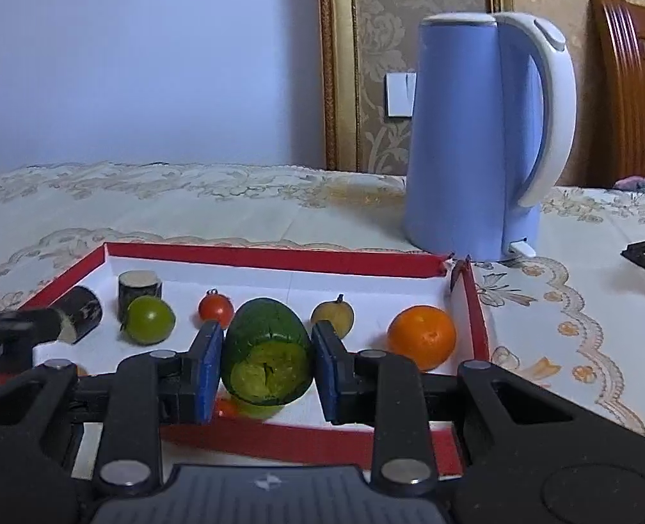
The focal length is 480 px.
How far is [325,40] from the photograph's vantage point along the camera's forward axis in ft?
2.924

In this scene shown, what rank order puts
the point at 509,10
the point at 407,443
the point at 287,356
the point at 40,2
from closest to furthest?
the point at 407,443
the point at 287,356
the point at 509,10
the point at 40,2

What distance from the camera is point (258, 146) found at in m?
1.087

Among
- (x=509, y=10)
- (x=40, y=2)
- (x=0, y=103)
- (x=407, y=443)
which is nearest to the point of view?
(x=407, y=443)

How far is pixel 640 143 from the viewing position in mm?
878

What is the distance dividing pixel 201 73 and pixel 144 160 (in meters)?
0.262

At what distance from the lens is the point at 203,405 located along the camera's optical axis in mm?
95

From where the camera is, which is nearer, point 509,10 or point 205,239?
point 205,239

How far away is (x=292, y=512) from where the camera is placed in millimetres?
53

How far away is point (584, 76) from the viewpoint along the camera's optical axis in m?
0.949

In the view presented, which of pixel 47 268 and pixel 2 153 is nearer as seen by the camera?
pixel 47 268

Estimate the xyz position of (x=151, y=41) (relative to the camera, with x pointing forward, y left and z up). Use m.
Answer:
(0.984, 0.392, 0.514)

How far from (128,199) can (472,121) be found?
483mm

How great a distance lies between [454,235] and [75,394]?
414 mm

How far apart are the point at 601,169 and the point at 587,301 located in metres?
0.778

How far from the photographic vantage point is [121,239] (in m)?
0.517

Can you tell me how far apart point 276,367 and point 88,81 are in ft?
3.786

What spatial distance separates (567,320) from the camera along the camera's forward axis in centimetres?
34.6

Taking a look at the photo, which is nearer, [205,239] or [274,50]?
[205,239]

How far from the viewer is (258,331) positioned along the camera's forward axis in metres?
0.122

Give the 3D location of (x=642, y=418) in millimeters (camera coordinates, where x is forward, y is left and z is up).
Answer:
(241, -203, -102)

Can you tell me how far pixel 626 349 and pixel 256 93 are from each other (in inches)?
37.04

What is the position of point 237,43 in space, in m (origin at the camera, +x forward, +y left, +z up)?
(0.990, 0.185, 0.492)
